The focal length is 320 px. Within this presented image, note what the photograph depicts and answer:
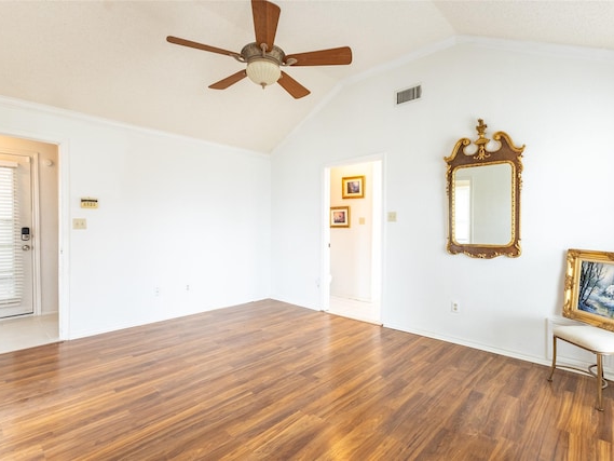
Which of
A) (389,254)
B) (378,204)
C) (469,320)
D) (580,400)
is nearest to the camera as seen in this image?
(580,400)

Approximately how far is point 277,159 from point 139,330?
3241 millimetres

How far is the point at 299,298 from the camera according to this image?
505cm

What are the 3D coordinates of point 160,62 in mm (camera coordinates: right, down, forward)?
(-1481, -1704, 3251)

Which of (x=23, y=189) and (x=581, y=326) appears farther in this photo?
(x=23, y=189)

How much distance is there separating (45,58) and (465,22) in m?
3.82

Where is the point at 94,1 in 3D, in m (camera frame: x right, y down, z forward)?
(-1.68, -1.81, 2.55)

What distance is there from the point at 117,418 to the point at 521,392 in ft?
9.54

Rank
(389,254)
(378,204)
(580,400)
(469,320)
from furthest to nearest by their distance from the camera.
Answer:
1. (378,204)
2. (389,254)
3. (469,320)
4. (580,400)

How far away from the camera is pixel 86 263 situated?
3.67m

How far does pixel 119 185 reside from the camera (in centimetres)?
389

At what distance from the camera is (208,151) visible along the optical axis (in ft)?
15.5

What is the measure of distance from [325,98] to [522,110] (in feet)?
8.43

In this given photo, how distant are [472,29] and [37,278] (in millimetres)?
6171

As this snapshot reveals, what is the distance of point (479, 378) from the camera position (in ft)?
8.59

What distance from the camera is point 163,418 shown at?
6.99 feet

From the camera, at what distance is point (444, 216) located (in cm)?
346

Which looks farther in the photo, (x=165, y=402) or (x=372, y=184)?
(x=372, y=184)

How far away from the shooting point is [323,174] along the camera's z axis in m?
4.68

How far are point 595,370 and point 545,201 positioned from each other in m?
1.47

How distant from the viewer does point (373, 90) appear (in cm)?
405

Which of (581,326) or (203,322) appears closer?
(581,326)

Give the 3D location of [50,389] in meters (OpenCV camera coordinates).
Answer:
(-1.99, 1.23, 2.52)
